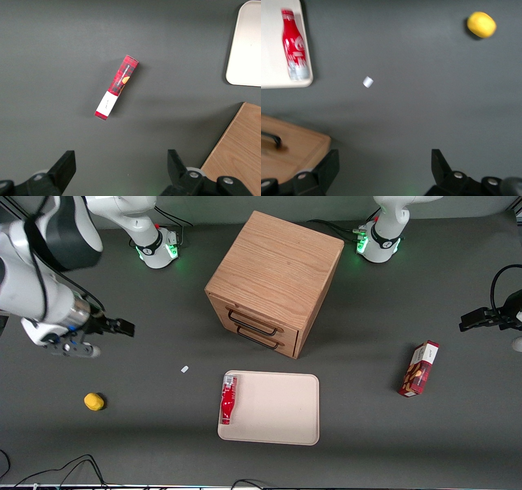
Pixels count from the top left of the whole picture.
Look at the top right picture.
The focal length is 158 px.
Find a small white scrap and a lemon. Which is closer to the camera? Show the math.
Small white scrap: at (367, 81), depth ≈ 51.1 cm
Lemon: at (481, 24), depth ≈ 43.4 cm
Depths: 43.4 < 51.1
Closer to the camera: lemon
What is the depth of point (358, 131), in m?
0.552
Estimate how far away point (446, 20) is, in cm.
46.8
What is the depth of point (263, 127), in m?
0.420
